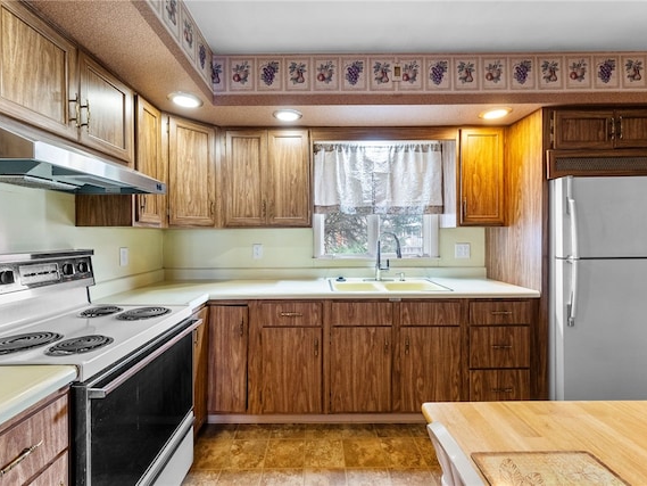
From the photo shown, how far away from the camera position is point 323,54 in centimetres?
215

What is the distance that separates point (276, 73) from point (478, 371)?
2.19 metres

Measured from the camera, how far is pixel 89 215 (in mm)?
1857

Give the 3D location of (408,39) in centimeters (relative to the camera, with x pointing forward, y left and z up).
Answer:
(201, -46, 111)

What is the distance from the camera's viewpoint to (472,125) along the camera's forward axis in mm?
2611

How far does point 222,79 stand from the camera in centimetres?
215

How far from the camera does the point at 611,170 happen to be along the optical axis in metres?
2.26

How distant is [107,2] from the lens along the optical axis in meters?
1.25

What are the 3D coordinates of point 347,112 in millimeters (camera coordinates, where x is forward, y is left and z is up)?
(2295, -146, 818)

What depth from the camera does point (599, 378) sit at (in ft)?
7.04

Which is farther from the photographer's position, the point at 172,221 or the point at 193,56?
the point at 172,221

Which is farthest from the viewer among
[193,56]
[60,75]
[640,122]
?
[640,122]

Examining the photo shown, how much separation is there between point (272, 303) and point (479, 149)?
1.79 metres

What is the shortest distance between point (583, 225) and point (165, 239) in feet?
9.19

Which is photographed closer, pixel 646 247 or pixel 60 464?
pixel 60 464

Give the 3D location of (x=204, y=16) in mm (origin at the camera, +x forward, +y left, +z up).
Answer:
(1748, 578, 1092)

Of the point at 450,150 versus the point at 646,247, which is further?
the point at 450,150

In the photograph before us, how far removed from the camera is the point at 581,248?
2.10m

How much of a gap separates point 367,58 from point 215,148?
1.16 meters

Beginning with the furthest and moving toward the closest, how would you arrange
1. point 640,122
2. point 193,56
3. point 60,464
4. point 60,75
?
point 640,122 > point 193,56 > point 60,75 > point 60,464

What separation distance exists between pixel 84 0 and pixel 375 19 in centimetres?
126

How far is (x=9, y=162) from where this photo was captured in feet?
3.42

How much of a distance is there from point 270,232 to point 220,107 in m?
1.03
